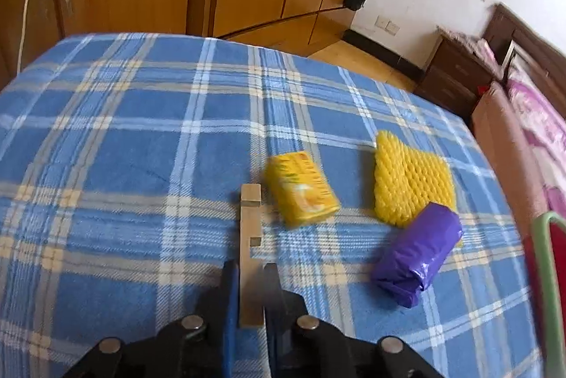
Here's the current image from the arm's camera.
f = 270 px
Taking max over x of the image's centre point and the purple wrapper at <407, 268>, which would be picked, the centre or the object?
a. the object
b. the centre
a

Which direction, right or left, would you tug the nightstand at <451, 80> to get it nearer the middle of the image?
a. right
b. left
b

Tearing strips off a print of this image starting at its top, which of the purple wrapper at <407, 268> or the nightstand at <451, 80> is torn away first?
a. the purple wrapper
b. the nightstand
b

